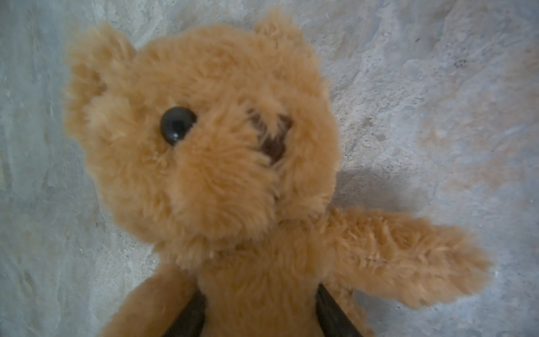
Jaw opening for the glossy black eye at <178, 120> in cm? Tell me briefly. That'd be about 1.1 cm.
Depth of the glossy black eye at <178, 120> from the viewer in cm? Tell me briefly. Maybe 7.2 cm.
Measure the straight-line distance from the glossy black eye at <178, 120> to the teddy bear at <201, 123>. In cm, please. Tell me briefly. Close to 0.9 cm.
